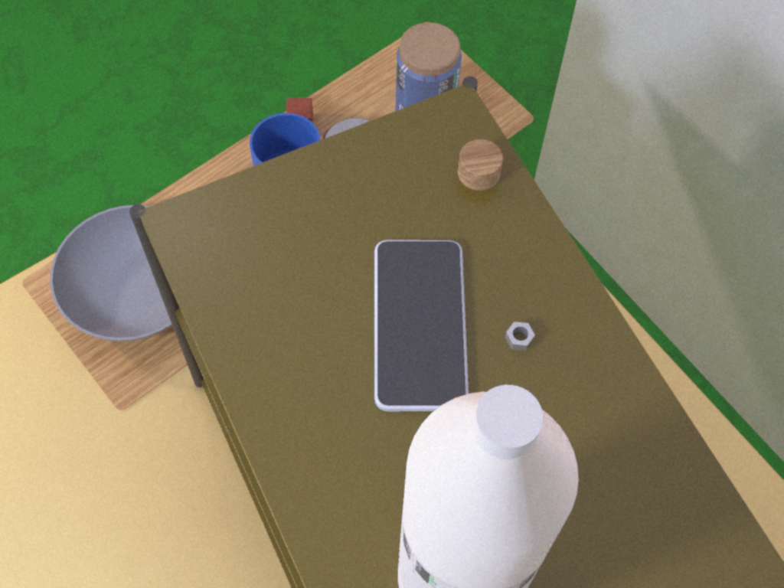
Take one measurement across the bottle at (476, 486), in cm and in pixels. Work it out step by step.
Physical size ≈ 8.6 cm
Edges: (405, 486), (576, 486)
Size in the image = 576 - 405 = 171 px
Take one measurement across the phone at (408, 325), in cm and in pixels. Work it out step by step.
Physical size ≈ 7.0 cm
Edges: (375, 325), (465, 325)
Size in the image = 465 - 375 = 90 px
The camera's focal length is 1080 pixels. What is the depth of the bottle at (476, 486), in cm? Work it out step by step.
Depth = focal length × physical size / size in the image = 1080 × 8.6 / 171 = 54.3 cm
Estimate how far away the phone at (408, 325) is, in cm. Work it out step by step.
Depth = focal length × physical size / size in the image = 1080 × 7.0 / 90 = 84.0 cm
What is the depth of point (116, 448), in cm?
117.7
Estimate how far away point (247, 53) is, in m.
2.27
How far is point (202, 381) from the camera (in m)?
1.20
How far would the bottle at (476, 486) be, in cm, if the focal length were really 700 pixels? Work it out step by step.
Depth = focal length × physical size / size in the image = 700 × 8.6 / 171 = 35.2 cm
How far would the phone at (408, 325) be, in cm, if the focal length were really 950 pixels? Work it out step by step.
Depth = focal length × physical size / size in the image = 950 × 7.0 / 90 = 73.9 cm
